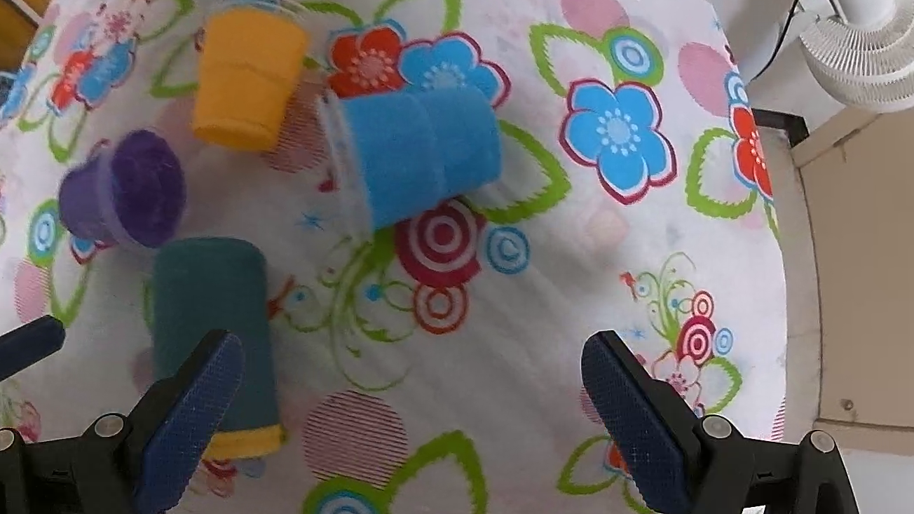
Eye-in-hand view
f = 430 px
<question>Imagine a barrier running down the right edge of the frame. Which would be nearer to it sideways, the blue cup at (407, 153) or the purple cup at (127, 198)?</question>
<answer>The blue cup</answer>
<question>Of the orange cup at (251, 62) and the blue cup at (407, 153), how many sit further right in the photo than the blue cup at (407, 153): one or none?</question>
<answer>None</answer>
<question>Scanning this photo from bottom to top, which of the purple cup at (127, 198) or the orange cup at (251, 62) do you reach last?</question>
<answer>The orange cup</answer>
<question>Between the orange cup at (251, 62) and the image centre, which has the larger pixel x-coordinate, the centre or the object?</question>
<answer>The centre</answer>
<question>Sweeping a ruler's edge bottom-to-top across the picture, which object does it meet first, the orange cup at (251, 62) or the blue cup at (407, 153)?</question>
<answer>The blue cup</answer>
